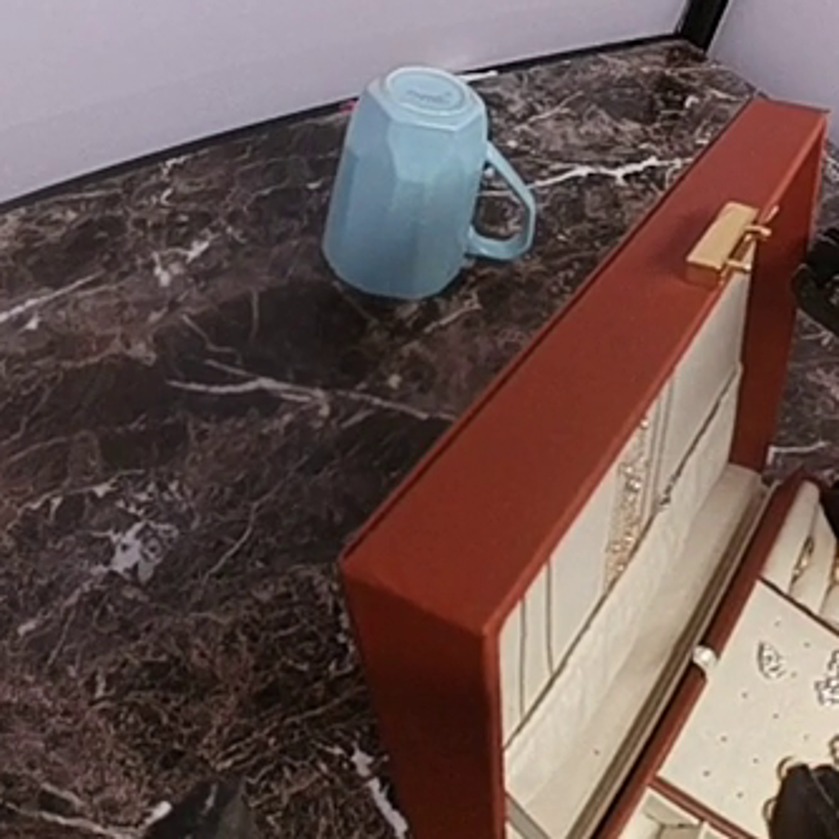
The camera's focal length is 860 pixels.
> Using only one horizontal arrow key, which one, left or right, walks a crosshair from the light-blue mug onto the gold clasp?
right
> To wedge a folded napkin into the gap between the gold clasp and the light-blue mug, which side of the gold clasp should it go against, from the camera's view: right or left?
left
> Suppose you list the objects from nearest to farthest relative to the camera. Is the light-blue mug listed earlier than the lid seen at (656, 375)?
no
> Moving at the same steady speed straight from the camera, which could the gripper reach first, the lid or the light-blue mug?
the lid
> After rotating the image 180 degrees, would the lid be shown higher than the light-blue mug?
yes
